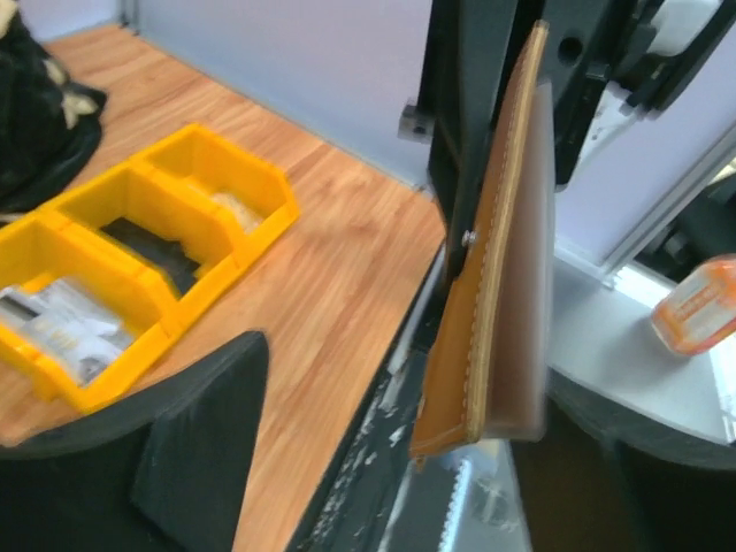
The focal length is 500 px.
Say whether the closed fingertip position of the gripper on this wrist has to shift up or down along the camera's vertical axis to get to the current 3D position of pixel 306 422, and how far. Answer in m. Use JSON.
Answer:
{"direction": "down", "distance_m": 0.133}

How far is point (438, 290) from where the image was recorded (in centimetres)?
72.2

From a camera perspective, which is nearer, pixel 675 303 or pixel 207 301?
pixel 207 301

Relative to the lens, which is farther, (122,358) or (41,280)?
(41,280)

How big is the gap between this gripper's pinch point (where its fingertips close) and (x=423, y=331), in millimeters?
515

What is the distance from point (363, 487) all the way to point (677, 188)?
669mm

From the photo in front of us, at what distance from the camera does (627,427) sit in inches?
3.09

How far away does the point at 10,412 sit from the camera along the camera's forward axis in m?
0.43

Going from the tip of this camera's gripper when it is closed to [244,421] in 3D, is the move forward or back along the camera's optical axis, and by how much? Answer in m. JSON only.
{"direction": "back", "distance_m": 0.027}

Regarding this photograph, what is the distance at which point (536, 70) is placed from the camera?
0.472 feet

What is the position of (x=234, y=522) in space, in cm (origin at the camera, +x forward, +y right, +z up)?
(11.6, -3.1, -5.8)

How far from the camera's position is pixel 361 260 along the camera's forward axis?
2.324ft

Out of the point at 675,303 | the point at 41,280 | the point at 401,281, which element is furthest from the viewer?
the point at 675,303

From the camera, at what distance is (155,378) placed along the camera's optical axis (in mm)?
496

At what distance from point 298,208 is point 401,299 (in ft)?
0.62

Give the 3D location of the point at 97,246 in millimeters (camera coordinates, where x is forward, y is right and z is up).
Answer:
(481, -260, 28)

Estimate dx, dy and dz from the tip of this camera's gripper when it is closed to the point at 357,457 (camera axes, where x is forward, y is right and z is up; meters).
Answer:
(0.362, -0.014, -0.167)

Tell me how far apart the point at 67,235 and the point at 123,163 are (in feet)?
0.41

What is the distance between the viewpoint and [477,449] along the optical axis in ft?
1.86

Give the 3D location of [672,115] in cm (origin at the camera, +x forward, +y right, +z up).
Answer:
(72.1, 45.1, 23.8)

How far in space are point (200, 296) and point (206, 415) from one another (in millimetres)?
457

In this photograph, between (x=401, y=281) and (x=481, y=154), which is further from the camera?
(x=401, y=281)

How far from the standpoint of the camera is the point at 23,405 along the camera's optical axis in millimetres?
440

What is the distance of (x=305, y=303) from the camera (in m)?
0.62

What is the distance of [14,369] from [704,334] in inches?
35.71

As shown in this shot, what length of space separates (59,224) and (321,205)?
0.36 meters

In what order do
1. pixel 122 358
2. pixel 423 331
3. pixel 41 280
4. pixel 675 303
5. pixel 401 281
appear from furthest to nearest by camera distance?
pixel 675 303 > pixel 401 281 > pixel 423 331 > pixel 41 280 > pixel 122 358
